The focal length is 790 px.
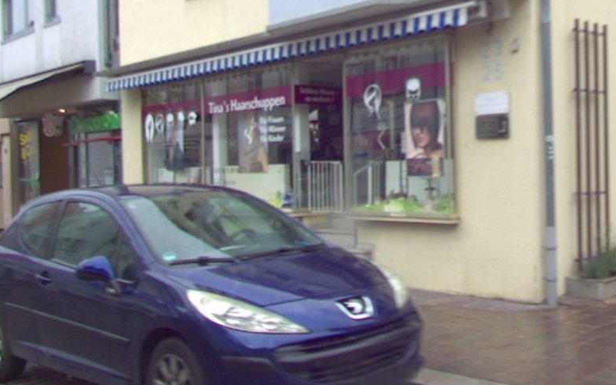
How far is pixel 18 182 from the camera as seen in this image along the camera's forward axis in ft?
73.3

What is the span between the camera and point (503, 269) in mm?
8275

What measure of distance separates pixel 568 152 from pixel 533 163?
1.91 ft

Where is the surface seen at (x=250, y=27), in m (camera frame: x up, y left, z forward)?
(2.38, 0.81, 11.91)

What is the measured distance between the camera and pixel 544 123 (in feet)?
26.1

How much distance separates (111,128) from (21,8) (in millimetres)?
6759

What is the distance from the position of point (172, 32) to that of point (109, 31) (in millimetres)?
3031

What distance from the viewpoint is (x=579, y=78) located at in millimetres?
8269

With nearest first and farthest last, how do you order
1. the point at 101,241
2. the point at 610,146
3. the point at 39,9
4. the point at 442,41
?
1. the point at 101,241
2. the point at 610,146
3. the point at 442,41
4. the point at 39,9

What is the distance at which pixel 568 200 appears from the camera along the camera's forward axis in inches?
324

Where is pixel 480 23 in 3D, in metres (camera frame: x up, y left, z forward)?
(1.78, -1.87, 8.35)

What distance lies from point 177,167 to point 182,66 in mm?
1836

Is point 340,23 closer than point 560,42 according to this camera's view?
No

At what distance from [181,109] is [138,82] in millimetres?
957

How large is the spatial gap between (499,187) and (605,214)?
1.36 m

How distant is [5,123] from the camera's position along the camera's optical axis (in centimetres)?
2229

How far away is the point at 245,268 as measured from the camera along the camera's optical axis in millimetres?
4881

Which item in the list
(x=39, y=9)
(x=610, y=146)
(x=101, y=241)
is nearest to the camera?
(x=101, y=241)

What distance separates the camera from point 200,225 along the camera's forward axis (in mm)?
6930

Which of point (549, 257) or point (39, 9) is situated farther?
point (39, 9)

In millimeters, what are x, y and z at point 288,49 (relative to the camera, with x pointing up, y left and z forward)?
(1813, 226, 10452)

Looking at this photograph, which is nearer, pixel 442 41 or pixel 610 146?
pixel 610 146

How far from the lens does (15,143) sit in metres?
22.3
